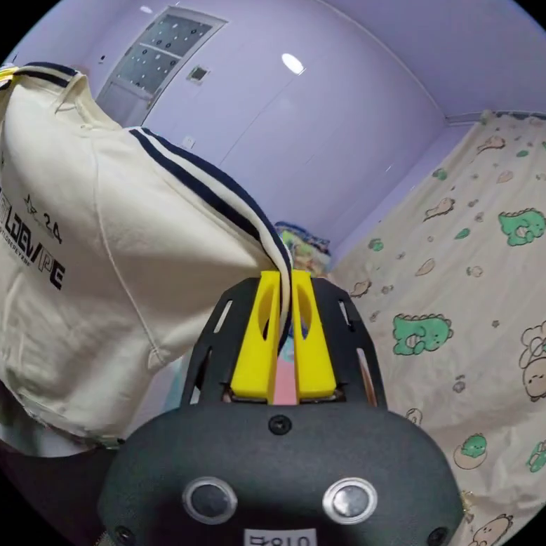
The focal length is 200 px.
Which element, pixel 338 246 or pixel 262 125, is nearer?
pixel 262 125

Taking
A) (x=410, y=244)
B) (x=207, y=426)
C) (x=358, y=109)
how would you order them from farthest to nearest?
(x=358, y=109)
(x=410, y=244)
(x=207, y=426)

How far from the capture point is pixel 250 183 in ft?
4.923

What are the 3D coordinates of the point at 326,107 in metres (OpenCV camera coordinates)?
(0.395, -1.280, 1.183)

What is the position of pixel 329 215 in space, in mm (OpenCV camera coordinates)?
(480, -491, 1614)

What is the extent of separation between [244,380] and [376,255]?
1.183 meters

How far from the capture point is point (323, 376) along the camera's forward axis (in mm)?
63

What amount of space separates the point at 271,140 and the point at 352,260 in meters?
1.086

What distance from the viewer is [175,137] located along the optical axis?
1.306 metres

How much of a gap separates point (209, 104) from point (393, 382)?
2065mm

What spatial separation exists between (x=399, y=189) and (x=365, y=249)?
2.572 feet

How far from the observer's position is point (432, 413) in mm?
407

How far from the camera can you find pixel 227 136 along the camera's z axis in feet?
4.323

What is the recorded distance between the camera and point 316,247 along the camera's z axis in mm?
1593

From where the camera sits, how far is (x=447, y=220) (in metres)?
0.705

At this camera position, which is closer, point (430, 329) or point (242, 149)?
point (430, 329)

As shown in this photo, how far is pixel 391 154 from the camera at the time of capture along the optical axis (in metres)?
1.321
